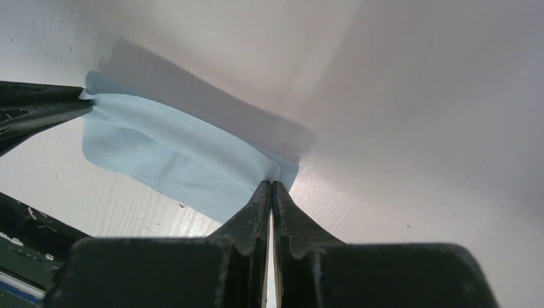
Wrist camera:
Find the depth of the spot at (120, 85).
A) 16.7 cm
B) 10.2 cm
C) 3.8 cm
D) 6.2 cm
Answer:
A) 16.7 cm
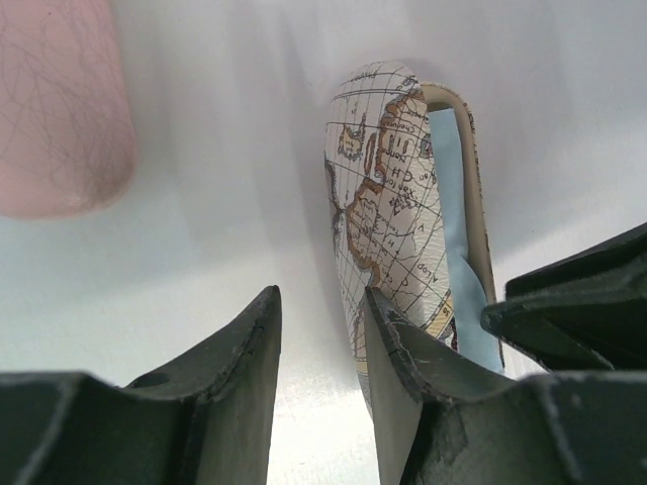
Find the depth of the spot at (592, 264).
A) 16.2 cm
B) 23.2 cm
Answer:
A) 16.2 cm
